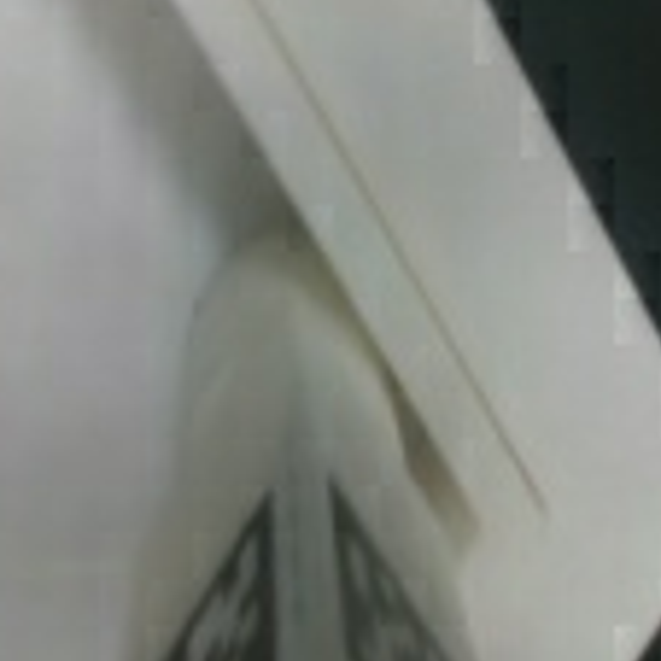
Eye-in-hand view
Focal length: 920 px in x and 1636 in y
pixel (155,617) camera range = 0.107 metres
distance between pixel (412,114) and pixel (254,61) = 0.021 metres
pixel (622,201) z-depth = 0.152 metres
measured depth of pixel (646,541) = 0.134 metres
